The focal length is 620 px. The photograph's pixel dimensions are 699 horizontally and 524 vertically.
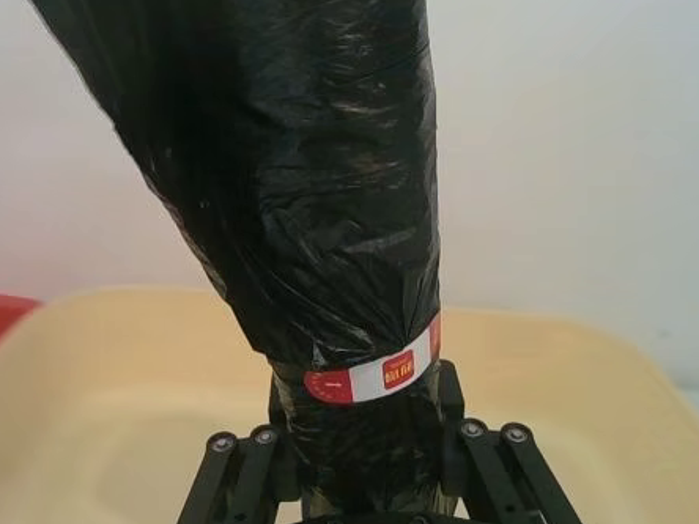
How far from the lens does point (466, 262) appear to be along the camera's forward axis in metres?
0.44

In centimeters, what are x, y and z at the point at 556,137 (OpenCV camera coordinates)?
(13.0, -7.8, 38.7)

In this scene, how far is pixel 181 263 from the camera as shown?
0.45m

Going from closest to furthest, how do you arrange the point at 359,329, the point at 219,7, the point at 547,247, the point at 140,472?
the point at 219,7, the point at 359,329, the point at 140,472, the point at 547,247

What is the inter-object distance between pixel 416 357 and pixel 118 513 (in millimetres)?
259

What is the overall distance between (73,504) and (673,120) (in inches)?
15.85

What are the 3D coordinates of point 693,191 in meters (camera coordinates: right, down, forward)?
(0.219, -0.045, 0.394)

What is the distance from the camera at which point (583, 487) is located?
1.223 ft

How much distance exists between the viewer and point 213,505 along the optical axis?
0.13m

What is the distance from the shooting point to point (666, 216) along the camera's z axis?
404 mm

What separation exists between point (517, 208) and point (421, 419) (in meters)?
0.30

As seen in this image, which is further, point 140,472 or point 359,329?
point 140,472

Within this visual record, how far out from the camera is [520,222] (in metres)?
0.42

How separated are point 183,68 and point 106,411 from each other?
1.095ft

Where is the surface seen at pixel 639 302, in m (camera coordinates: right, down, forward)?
(0.206, 0.029, 0.442)

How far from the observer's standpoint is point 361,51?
91 mm

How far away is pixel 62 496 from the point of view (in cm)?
32.3

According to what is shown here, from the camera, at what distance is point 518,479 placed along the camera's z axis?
0.14m

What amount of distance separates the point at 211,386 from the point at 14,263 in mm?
183

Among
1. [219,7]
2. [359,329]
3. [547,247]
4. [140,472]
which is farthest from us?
[547,247]

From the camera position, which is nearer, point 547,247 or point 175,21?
point 175,21

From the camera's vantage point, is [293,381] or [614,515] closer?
[293,381]

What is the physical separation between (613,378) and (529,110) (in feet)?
0.58
